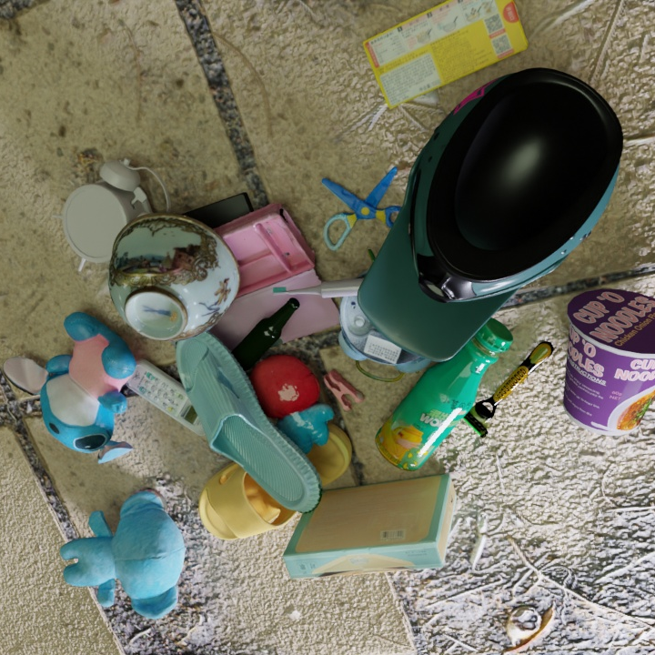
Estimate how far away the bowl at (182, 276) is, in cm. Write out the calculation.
Opposite edges: (108, 276), (239, 276)
Real size across the view ~ 15.2 cm
Size in pixels = 239 - 108 = 131 px
Focal length ~ 830 px
Distance from the camera = focal length * real size / size in pixels = 830 * 15.2 / 131 = 96.3 cm
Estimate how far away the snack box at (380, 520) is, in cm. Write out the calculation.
Opposite edges: (293, 533), (452, 519)
Real size across the view ~ 19.8 cm
Size in pixels = sqrt((452 - 293)**2 + (533 - 519)**2) = 160 px
Distance from the camera = focal length * real size / size in pixels = 830 * 19.8 / 160 = 102.7 cm
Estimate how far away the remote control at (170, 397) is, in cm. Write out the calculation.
Opposite edges: (126, 382), (204, 434)
Real size across the view ~ 12.6 cm
Size in pixels = sqrt((204 - 126)**2 + (434 - 382)**2) = 94 px
Distance from the camera = focal length * real size / size in pixels = 830 * 12.6 / 94 = 111.3 cm
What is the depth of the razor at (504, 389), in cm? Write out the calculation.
Opposite edges: (546, 341), (473, 428)
Real size across the view ~ 13.3 cm
Size in pixels = sqrt((546 - 473)**2 + (428 - 341)**2) = 114 px
Distance from the camera = focal length * real size / size in pixels = 830 * 13.3 / 114 = 96.8 cm
